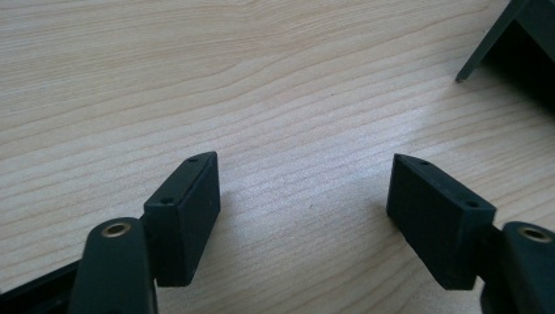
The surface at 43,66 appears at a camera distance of 14.4 centimetres.
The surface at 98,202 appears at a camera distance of 11.1 centimetres.
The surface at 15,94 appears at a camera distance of 13.5 centimetres.
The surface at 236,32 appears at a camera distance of 15.9 centimetres.
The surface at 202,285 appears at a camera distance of 9.7 centimetres.
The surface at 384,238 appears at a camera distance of 10.5 centimetres.
